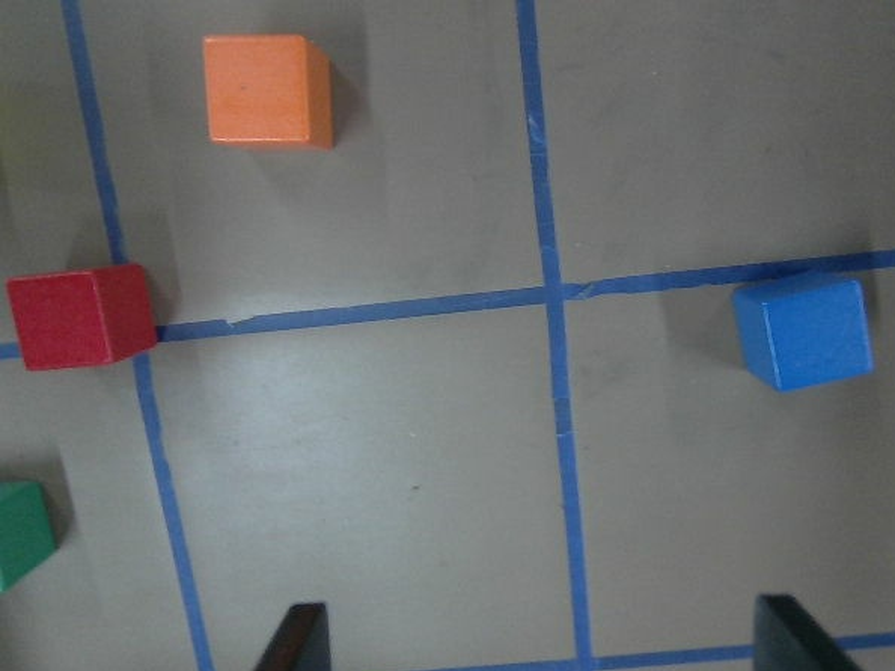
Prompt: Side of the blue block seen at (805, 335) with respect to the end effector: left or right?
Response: right

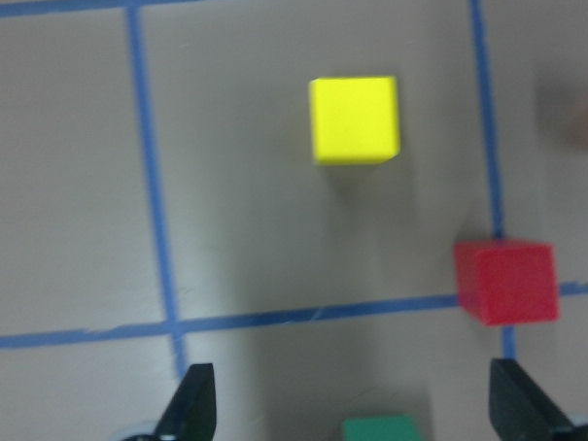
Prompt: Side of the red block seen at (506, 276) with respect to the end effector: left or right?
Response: right

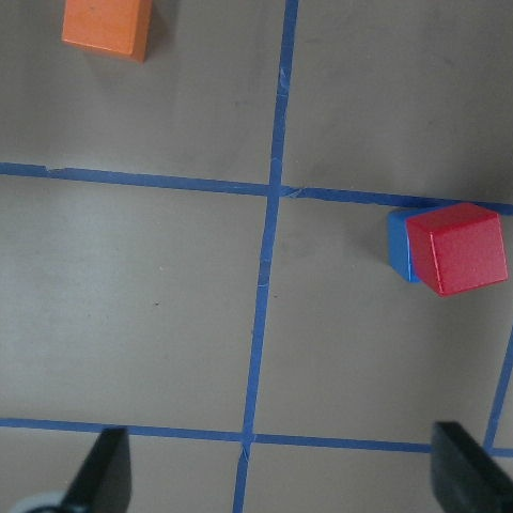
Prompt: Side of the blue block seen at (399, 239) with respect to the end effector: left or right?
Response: right

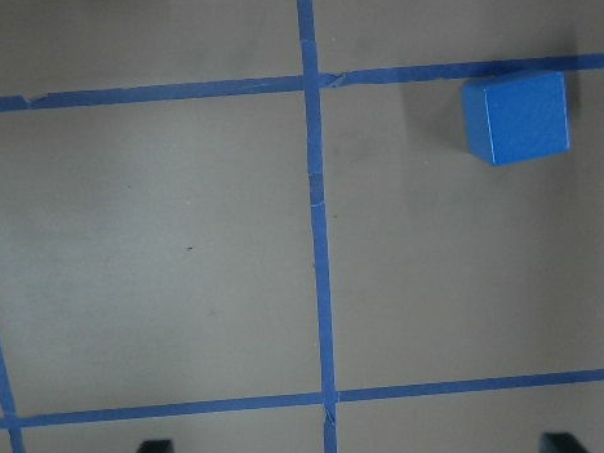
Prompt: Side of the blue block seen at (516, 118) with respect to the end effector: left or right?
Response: right

